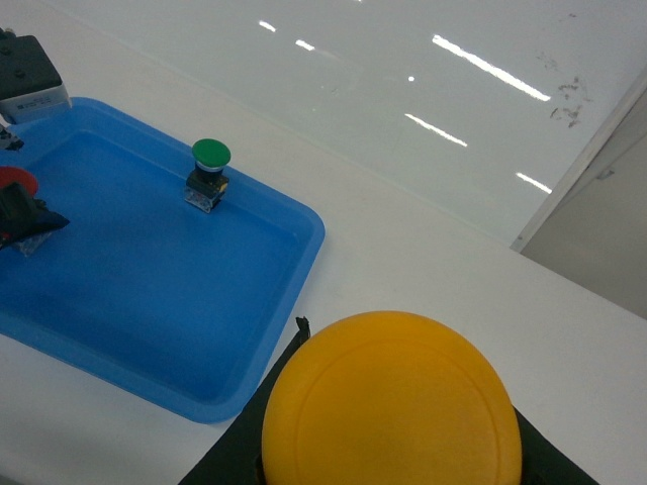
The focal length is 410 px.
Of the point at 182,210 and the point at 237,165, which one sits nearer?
the point at 182,210

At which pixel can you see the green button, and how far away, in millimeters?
(211, 165), 394 millimeters

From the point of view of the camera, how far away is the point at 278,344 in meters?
0.38

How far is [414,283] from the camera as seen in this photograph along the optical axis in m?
0.51

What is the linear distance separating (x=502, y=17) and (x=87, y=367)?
598 mm

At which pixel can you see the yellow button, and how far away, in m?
[391, 405], 0.063 m

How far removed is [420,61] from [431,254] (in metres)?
0.26

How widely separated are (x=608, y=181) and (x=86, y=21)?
0.79 metres

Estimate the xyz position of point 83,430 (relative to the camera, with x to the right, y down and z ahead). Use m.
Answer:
(-0.176, 0.127, 0.292)

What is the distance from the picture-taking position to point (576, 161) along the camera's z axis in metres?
0.58

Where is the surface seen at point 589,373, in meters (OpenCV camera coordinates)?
(0.342, 0.155, 0.525)

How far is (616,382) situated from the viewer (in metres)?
0.53

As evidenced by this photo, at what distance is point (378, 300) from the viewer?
0.47 metres

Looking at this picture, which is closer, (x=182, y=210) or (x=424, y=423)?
(x=424, y=423)

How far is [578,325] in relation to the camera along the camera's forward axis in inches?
22.56

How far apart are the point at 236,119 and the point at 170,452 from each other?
434mm

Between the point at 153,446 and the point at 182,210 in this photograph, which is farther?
the point at 182,210

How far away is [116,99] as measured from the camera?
1.667ft

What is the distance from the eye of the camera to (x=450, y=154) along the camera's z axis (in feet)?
1.95
